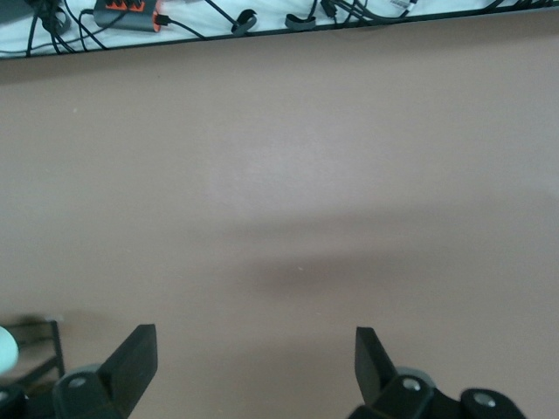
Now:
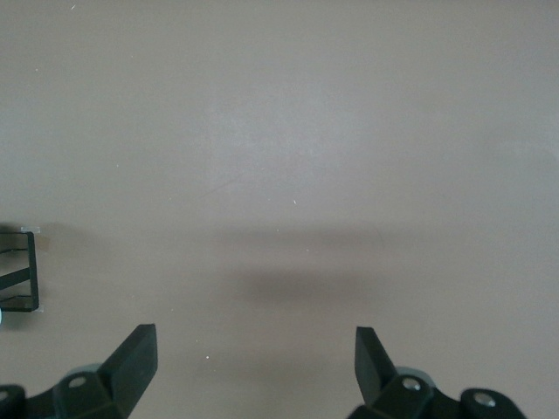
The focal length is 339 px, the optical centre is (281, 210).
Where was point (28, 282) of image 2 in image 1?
[55, 368]
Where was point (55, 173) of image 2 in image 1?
[71, 263]
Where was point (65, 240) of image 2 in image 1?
[86, 325]
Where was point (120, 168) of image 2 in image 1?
[131, 252]
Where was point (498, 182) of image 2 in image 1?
[500, 225]
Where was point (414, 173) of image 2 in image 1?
[415, 226]
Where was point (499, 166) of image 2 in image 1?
[499, 210]
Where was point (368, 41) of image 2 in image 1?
[353, 106]
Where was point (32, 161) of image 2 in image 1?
[49, 254]
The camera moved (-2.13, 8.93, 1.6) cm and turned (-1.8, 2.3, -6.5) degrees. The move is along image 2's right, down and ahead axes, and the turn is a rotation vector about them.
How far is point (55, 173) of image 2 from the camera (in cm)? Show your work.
Same point in image 1: (71, 263)
Lens distortion: small
Corrected for the turn = (71, 263) rotated by (1.8, -2.3, 6.5) degrees = (48, 228)
Shift in y = 228 - 173 = 55 px
Pixels from centre = 228 - 210 = 18 px
Depth = (focal length * move down - pixels from centre * move ahead) / shift = (339 * 8.93 - 18 * 1.6) / 55 = (3027.27 - 28.8) / 55 = 2998.47 / 55 = 54.5 cm
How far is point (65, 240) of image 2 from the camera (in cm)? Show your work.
Same point in image 1: (86, 325)
Lens distortion: small
Corrected for the turn = (86, 325) rotated by (1.8, -2.3, 6.5) degrees = (58, 292)
Shift in y = 292 - 240 = 52 px
Pixels from centre = 292 - 210 = 82 px
Depth = (focal length * move down - pixels from centre * move ahead) / shift = (339 * 8.93 - 82 * 1.6) / 52 = (3027.27 - 131.2) / 52 = 2896.07 / 52 = 55.7 cm
